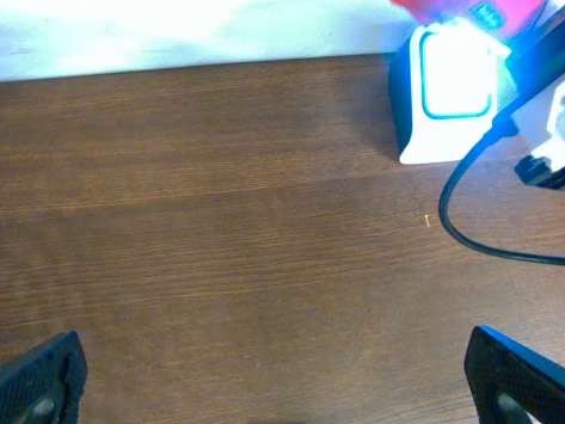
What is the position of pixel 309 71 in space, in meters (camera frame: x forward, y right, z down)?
(0.452, 0.032, -0.164)

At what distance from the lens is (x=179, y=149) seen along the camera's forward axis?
0.414 meters

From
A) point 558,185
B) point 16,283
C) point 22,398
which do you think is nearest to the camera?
point 22,398

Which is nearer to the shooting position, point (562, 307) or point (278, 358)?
point (278, 358)

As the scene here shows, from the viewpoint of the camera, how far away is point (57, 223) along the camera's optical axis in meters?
0.383

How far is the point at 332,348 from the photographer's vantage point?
38.3 cm

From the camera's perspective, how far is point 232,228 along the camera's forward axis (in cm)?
40.0

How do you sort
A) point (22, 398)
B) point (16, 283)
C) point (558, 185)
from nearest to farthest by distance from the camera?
point (22, 398)
point (558, 185)
point (16, 283)

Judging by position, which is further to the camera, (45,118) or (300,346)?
(45,118)

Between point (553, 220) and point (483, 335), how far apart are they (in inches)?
17.46

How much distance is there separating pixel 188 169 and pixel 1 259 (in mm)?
199

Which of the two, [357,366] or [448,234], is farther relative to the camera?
[448,234]

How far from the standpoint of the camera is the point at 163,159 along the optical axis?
16.12 inches

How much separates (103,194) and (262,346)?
0.730ft

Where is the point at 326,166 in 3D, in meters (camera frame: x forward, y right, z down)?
(0.427, 0.048, -0.050)

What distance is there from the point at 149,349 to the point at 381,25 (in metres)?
0.411

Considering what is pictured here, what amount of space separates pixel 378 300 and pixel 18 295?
1.153ft

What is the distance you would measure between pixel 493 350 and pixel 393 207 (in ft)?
1.160

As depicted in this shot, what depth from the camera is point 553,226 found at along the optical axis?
0.439 m

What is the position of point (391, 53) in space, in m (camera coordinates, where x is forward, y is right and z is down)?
(0.470, 0.131, -0.192)

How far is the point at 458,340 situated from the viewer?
1.303 ft

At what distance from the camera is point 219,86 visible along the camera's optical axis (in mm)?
436

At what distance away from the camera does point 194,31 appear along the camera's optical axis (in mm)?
390
